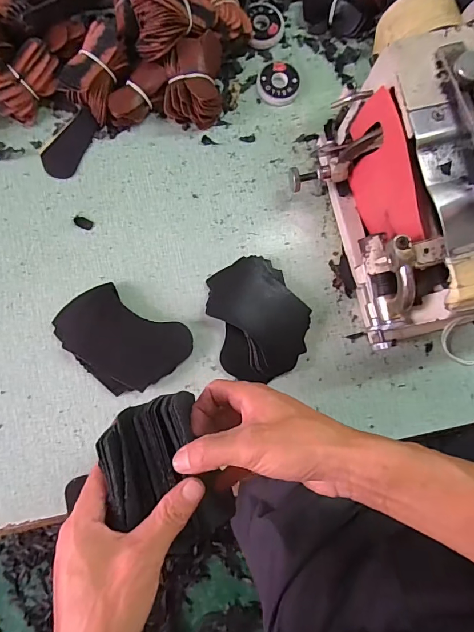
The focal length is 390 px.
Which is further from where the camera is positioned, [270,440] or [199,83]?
[199,83]

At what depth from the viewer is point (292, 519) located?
391mm

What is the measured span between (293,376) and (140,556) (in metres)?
0.23

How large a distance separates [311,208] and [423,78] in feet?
0.53

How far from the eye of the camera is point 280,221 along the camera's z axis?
0.43 meters

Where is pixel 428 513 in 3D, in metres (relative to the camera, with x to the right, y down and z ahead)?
(0.125, 0.129, 0.253)

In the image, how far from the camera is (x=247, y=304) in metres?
0.40

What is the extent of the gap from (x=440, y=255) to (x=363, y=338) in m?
0.14

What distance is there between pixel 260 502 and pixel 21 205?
0.42m

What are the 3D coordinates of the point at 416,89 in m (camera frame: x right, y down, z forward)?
(0.138, -0.174, 0.298)

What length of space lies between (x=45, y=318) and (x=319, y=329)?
289 mm

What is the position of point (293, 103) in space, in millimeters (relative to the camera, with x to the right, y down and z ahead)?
(65, -243, 443)

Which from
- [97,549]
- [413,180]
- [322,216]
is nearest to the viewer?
[97,549]

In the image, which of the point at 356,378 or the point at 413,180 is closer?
the point at 413,180

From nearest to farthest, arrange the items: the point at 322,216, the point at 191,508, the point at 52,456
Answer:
1. the point at 191,508
2. the point at 52,456
3. the point at 322,216

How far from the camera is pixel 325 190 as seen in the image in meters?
0.43

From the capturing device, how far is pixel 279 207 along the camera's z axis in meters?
0.43

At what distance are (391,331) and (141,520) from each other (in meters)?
0.30

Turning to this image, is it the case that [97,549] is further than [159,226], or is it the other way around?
[159,226]

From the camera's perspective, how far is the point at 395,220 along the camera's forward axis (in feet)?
1.15

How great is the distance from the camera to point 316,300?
424 mm

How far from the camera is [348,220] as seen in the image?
16.42 inches

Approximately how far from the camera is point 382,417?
415 millimetres
